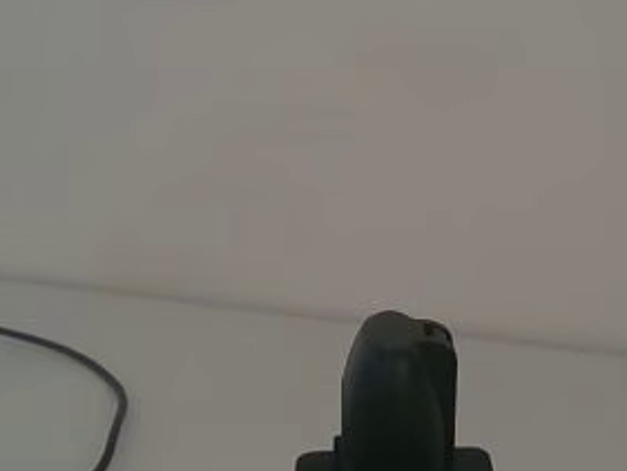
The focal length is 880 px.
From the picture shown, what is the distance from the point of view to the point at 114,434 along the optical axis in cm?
45.1

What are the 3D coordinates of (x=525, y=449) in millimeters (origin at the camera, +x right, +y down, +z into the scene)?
(111, 112, 447)

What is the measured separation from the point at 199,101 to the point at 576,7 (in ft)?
0.803

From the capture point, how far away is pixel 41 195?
0.656 metres

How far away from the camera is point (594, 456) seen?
1.449 feet

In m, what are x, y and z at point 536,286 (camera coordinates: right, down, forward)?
(0.150, 0.035, 0.581)

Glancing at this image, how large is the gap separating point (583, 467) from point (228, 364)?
0.213m

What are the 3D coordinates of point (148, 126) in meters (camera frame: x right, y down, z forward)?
(-0.111, -0.073, 0.611)

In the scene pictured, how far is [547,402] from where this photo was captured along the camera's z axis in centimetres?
48.5

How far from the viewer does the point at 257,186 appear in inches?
23.89

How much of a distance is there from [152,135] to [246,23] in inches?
4.14

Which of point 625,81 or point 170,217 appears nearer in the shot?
point 625,81

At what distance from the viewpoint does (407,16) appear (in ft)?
1.754

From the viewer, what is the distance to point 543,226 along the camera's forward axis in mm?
564

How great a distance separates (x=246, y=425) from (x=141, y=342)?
0.116 metres

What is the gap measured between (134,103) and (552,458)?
35.8cm

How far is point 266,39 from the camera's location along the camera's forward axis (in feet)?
1.850

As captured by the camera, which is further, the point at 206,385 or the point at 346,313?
the point at 346,313

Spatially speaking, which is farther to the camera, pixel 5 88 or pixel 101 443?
pixel 5 88

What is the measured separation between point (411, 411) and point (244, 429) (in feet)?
1.062

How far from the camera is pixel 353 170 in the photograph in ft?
1.915
